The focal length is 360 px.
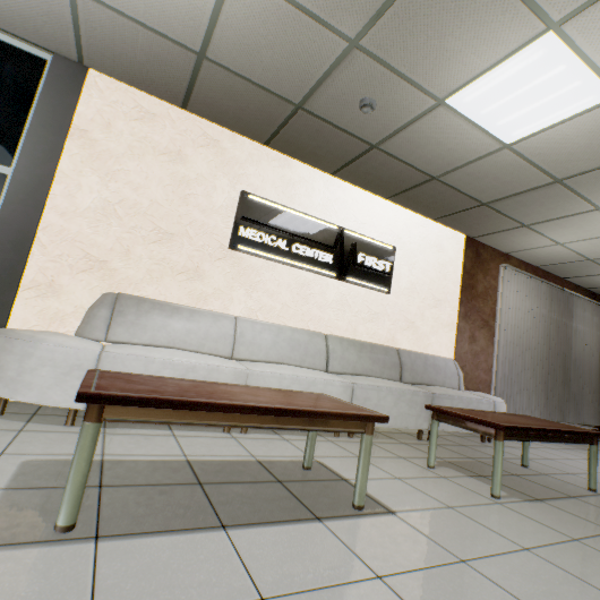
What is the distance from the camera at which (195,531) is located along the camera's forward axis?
1.63m

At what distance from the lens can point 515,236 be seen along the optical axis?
5.84 meters

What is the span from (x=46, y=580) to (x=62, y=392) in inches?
74.1

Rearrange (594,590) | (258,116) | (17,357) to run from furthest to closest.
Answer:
(258,116), (17,357), (594,590)

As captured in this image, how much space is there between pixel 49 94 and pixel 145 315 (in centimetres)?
232

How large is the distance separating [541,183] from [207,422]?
15.2 feet

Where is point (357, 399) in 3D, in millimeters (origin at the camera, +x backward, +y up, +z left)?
(-3957, -1074, -637)

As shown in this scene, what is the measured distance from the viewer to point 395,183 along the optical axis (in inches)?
193

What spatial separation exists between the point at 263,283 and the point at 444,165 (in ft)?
8.64

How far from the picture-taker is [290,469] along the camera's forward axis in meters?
2.64

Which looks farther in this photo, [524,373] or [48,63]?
[524,373]

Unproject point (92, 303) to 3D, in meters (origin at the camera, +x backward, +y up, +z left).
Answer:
(-3.72, -0.03, 2.03)

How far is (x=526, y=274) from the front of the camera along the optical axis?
680 centimetres

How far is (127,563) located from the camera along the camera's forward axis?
4.47ft

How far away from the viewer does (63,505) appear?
4.93 feet

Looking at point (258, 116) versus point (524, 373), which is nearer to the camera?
point (258, 116)

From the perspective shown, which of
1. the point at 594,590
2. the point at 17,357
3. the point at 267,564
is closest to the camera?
the point at 267,564

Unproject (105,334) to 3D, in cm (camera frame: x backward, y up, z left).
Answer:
(-349, -31, 178)

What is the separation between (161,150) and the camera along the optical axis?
4060 mm

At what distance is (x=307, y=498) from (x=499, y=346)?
5517 mm

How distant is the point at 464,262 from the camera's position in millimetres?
6154

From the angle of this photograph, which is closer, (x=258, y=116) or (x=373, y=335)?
(x=258, y=116)

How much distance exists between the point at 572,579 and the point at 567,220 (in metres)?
4.88
